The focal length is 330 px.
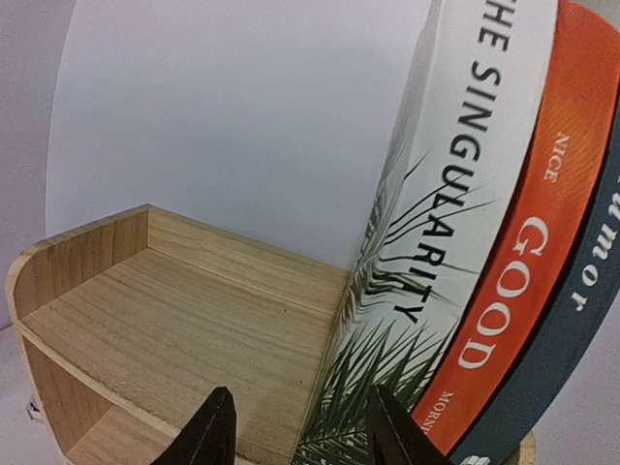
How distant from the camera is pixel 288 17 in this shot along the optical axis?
1.414ft

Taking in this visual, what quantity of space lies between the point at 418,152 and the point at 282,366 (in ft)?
0.676

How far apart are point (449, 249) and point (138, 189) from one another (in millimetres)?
586

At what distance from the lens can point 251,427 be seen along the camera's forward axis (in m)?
0.190

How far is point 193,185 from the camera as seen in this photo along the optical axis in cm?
53.8

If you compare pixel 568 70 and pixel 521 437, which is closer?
pixel 568 70

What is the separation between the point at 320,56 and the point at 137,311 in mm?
406

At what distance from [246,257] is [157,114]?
0.354 m

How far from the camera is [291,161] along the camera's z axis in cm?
48.7

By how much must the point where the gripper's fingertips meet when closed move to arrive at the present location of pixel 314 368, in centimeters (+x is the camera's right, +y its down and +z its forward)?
(1.0, 6.0, 16.9)

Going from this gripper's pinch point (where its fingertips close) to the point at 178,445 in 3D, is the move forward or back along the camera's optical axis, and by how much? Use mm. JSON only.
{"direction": "back", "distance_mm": 33}

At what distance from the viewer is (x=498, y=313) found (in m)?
0.127

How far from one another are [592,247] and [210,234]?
0.327 metres

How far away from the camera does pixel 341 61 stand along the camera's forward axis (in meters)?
0.432

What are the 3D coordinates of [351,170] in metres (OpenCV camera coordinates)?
(0.069, -0.090, 0.471)

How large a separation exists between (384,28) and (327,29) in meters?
0.082

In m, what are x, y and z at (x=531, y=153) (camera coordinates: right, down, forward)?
(0.088, -0.031, 0.105)

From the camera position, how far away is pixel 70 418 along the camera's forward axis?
0.274 m

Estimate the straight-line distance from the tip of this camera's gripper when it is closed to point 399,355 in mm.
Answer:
58

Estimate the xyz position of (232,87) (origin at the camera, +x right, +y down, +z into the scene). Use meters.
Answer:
(-0.111, -0.228, 0.479)

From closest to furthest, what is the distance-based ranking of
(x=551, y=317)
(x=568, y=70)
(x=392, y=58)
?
(x=568, y=70)
(x=551, y=317)
(x=392, y=58)

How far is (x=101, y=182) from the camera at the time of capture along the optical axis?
592 mm

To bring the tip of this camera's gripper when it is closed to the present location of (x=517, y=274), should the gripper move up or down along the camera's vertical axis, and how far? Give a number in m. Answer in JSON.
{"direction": "up", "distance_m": 0.035}

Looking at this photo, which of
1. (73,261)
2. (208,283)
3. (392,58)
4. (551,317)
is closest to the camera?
(551,317)

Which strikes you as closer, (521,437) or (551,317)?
(551,317)

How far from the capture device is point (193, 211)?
55.0 cm

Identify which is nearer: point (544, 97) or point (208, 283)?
point (544, 97)
